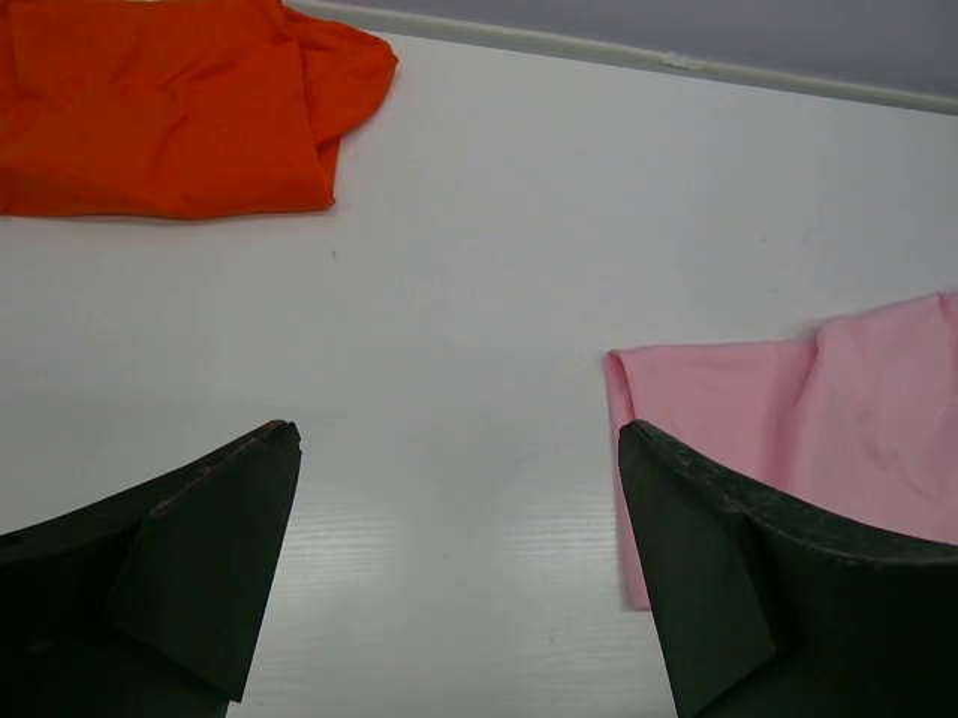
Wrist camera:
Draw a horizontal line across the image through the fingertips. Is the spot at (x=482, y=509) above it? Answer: no
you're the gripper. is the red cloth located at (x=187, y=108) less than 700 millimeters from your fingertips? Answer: yes
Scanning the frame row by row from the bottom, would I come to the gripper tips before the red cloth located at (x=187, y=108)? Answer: yes
